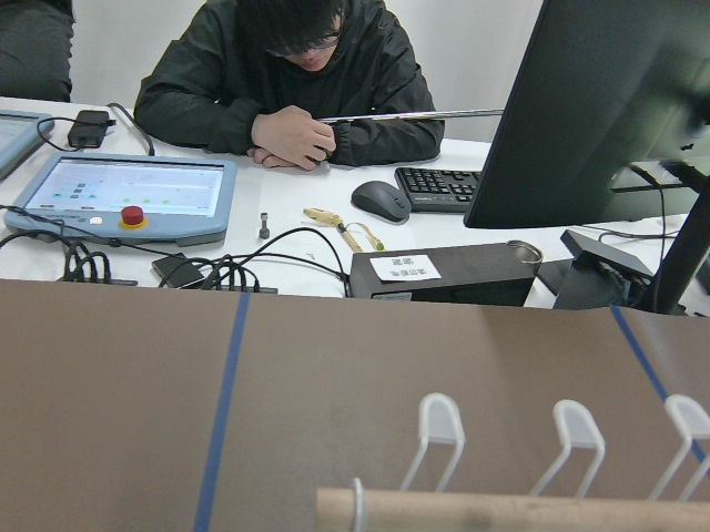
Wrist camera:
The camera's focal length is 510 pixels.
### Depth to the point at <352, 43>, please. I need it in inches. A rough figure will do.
Looks like 40 in.

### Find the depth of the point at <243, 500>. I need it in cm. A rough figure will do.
I'd estimate 35 cm.

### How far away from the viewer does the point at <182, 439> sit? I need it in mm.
Estimated at 384 mm.

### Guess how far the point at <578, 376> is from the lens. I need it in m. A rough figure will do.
Looks like 0.49 m.

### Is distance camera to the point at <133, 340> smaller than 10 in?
No

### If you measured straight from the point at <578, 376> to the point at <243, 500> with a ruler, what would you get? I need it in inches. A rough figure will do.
Close to 13 in.

